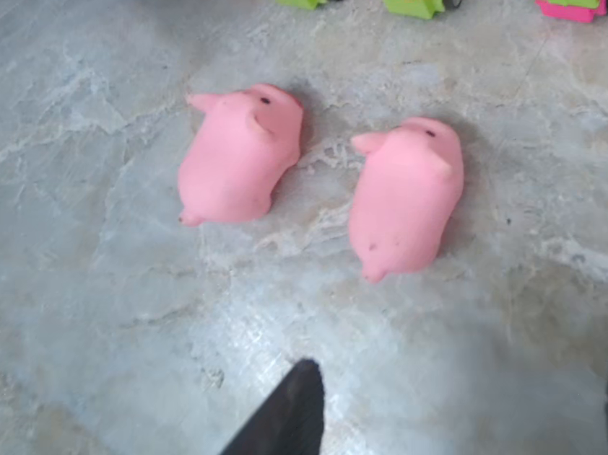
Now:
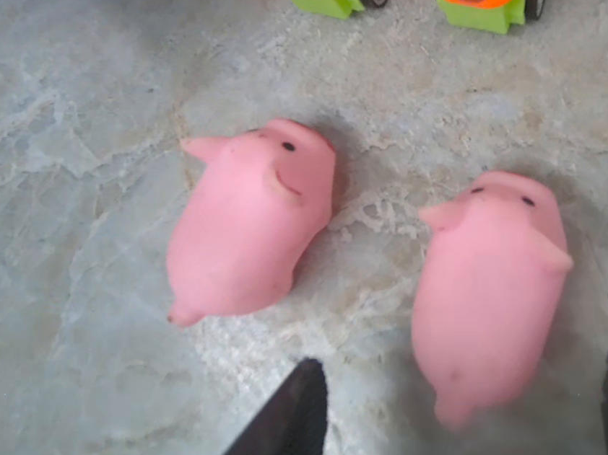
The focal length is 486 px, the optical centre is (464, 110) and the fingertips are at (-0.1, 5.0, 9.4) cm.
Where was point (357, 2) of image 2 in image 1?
out of view
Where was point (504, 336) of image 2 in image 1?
[408, 222]
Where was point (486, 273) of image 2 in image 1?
[397, 180]
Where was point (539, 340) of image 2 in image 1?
[436, 228]
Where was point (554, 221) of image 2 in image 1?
[453, 150]
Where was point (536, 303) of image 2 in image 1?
[432, 201]
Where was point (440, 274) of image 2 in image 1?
[366, 183]
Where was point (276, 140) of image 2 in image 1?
[256, 96]
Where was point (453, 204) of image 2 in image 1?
[377, 135]
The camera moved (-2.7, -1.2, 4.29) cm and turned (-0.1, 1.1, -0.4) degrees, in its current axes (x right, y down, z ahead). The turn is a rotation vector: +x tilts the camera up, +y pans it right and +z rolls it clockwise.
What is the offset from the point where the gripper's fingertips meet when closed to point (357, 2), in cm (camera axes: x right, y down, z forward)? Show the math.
Same point in image 1: out of view, so can't triangulate
Depth by eye ≈ 14.0 cm
Right of the camera ≈ -3.1 cm
Down from the camera ≈ -2.9 cm
Offset = (right, down, depth) - fingertips = (-3.1, -2.9, 14.0) - (-0.1, 5.0, 9.4) = (-3.0, -7.9, 4.6) cm
Would the fingertips close on that exact spot? no
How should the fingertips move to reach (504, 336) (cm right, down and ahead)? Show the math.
Same point in image 1: (408, 222)
Lens distortion: small
With the camera's turn undone = (408, 222) rotated by (0.1, -1.1, 0.4) degrees = (398, 221)
Shift in y = 221 - 336 = -115 px
Pixels from centre = 221 - 110 = 111 px
Depth = (focal length · move down - pixels from centre · move ahead) / shift = (486 · (-1.2) - 111 · 4.29) / (-115) = (-583.2 - 476.19) / (-115) = -1059.39 / (-115) = 9.2 cm
Right of the camera ≈ 0.8 cm
Down from the camera ≈ 4.0 cm
Offset = (right, down, depth) - fingertips = (0.8, 4.0, 9.2) - (-0.1, 5.0, 9.4) = (0.9, -1.0, -0.2) cm
Would the fingertips close on that exact spot? maybe
